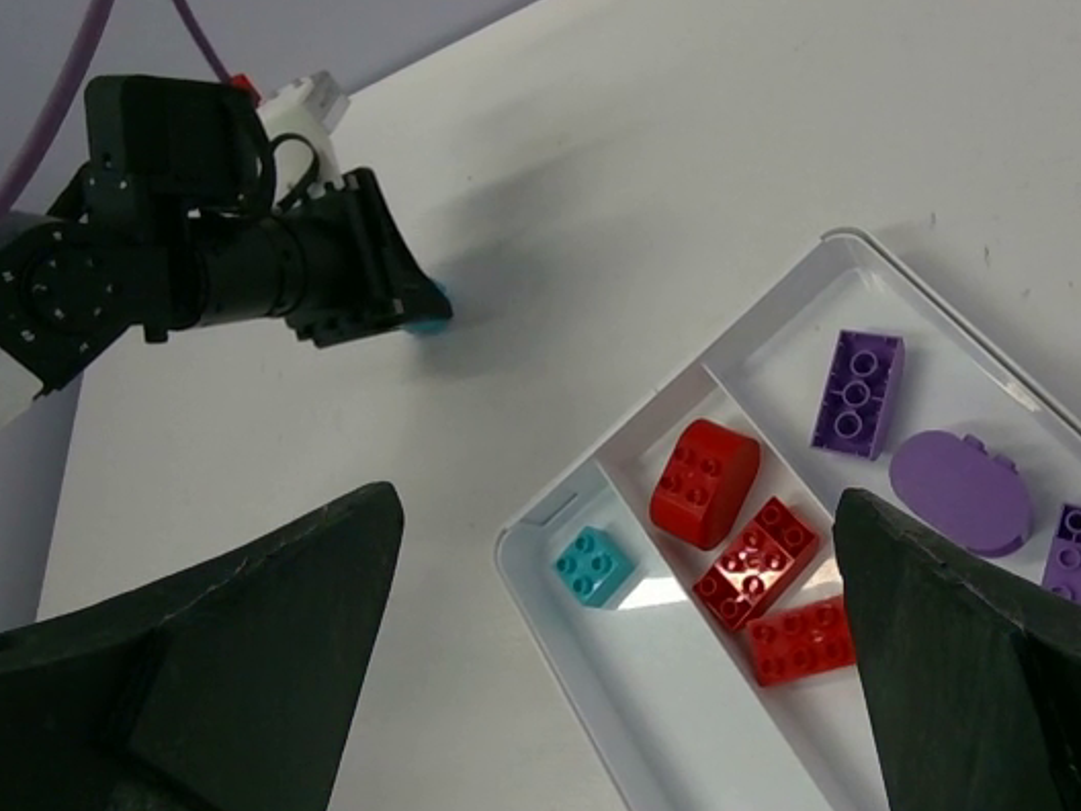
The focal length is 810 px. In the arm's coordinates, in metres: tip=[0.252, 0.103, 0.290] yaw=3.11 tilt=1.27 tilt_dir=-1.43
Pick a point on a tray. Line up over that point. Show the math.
Tray: pixel (537, 607)
Going straight down, the gripper lands at: (927, 625)
Gap right in the picture ≈ -0.201 m
Gap up in the picture ≈ 0.015 m
Picture right, in the arm's axes = (cos(yaw), sin(yaw)) = (cos(3.11), sin(3.11)) = (-1.000, 0.032)
Picture up, in the arm's axes = (-sin(yaw), cos(yaw)) = (-0.032, -1.000)
Move = gap right × picture right + gap up × picture up = -0.201 × (-1.000, 0.032) + 0.015 × (-0.032, -1.000) = (0.201, -0.021) m
Target = tip + move = (0.252, 0.103) + (0.201, -0.021) = (0.453, 0.082) m
Distance to move = √(0.201² + (-0.021)²) = 0.202 m
Already lined up (within 0.02 m)? 0.202 ≥ 0.02, so no
